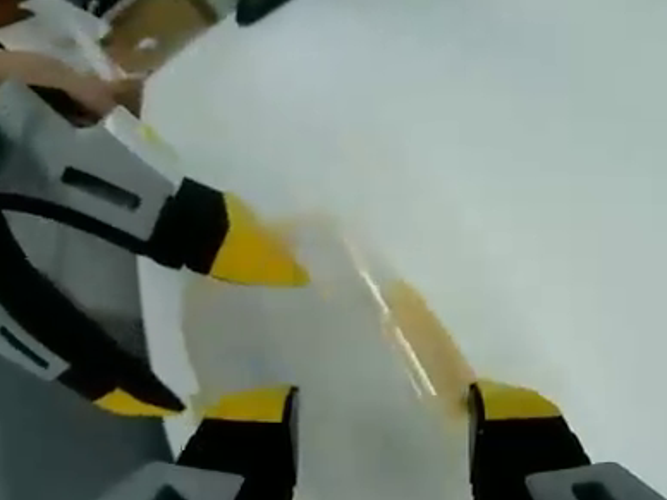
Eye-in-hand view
> Compute the depth difference, the point at (257, 60) minus the point at (392, 385). I need it in cm. Just the number.
18.8
> The yellow latch seen at (418, 332) or the point at (279, 268): which one is nearer the camera?
point at (279, 268)
> Determine the additional camera distance of the point at (324, 30) over the point at (581, 35). I need it in cm. Just the number.
13.4
